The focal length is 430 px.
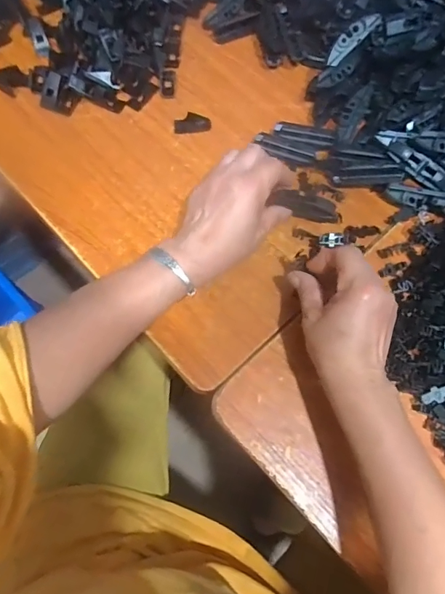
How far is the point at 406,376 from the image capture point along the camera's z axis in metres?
0.402

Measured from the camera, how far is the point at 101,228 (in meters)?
0.453

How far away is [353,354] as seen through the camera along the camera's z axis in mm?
336

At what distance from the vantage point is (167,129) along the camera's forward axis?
1.656 ft

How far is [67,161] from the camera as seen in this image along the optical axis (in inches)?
19.05

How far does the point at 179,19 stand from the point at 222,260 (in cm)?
37.7

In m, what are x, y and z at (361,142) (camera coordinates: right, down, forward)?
(0.155, -0.172, 0.482)

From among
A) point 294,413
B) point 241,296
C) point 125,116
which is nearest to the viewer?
point 294,413

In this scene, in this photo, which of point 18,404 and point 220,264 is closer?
point 18,404

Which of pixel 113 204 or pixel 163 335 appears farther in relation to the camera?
pixel 113 204

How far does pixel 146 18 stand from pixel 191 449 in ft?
2.597

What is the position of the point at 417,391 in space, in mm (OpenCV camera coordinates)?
(179, 87, 397)

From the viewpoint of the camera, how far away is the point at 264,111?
0.524 metres

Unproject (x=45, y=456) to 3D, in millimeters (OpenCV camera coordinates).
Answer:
(-185, 166, 452)

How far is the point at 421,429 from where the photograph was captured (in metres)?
0.396

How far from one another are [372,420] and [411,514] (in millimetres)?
65

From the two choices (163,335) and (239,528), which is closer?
(163,335)

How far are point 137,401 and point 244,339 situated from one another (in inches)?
6.68

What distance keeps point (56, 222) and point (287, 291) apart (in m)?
0.250

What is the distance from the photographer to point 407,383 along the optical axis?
0.401 metres

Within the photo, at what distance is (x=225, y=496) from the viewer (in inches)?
35.49

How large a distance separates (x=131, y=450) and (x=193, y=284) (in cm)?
22.8

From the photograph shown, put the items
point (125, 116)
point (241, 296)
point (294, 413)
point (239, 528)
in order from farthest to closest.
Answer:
point (239, 528), point (125, 116), point (241, 296), point (294, 413)
